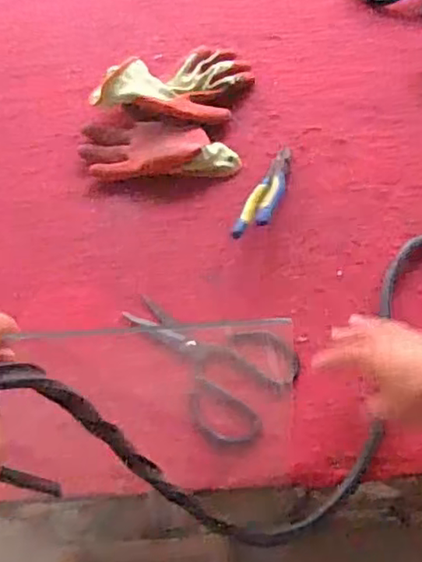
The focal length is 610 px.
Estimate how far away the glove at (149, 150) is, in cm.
86.1
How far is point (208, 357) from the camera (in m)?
0.727
